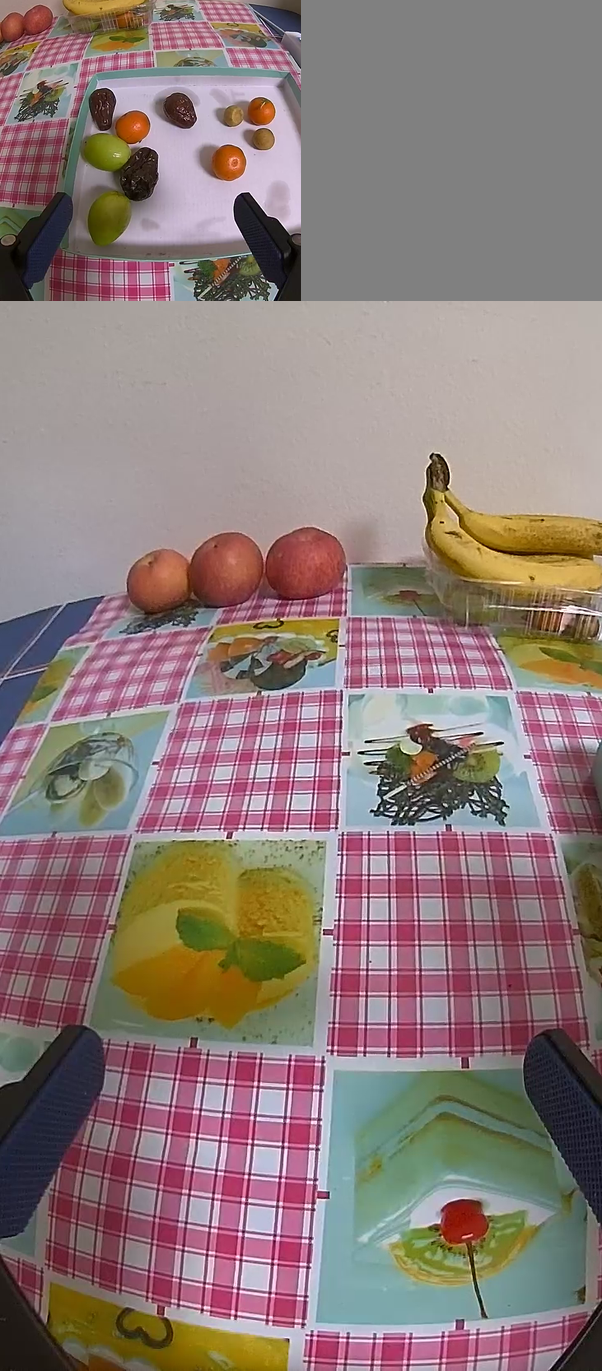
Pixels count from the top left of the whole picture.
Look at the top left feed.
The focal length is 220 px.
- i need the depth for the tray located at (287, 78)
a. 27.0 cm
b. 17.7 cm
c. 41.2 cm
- a
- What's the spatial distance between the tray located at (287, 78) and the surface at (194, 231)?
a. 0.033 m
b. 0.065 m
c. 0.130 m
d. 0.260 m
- d
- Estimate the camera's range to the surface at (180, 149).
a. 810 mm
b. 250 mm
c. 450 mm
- b
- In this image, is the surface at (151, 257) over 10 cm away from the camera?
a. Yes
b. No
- a
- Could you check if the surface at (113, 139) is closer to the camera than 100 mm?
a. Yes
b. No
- b
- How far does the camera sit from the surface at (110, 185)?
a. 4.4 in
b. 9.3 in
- b
